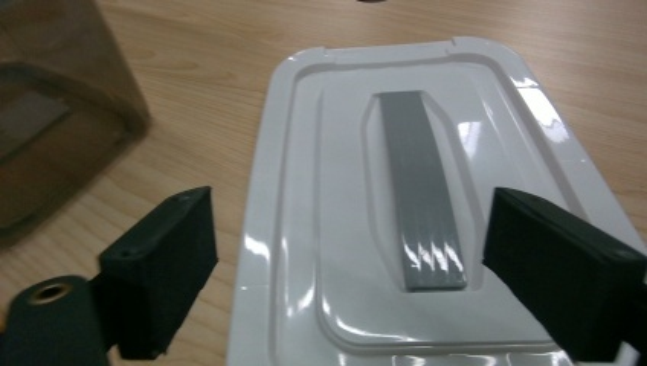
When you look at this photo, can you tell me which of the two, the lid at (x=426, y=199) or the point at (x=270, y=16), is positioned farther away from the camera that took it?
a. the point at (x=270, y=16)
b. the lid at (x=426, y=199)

a. the point at (x=270, y=16)

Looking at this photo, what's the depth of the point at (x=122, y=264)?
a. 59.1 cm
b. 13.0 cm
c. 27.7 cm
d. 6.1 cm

d. 6.1 cm

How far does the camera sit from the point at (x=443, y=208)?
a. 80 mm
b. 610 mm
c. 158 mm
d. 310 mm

c. 158 mm

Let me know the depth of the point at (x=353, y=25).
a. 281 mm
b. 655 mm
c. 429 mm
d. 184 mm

a. 281 mm

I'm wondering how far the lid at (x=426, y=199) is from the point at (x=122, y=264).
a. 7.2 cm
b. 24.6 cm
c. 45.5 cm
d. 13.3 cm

d. 13.3 cm

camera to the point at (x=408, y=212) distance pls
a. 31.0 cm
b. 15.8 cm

b. 15.8 cm

